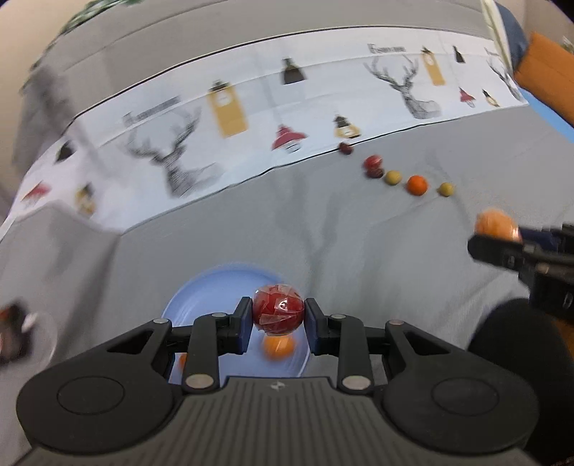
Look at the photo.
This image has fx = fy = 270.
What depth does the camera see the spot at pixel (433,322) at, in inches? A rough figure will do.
12 in.
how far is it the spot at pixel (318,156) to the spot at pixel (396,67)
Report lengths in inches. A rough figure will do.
15 in.
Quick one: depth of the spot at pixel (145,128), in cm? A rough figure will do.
50 cm.
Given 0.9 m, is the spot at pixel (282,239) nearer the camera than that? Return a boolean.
True
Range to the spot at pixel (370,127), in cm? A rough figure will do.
57 cm.
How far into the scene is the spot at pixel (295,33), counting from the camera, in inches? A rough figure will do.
19 in.
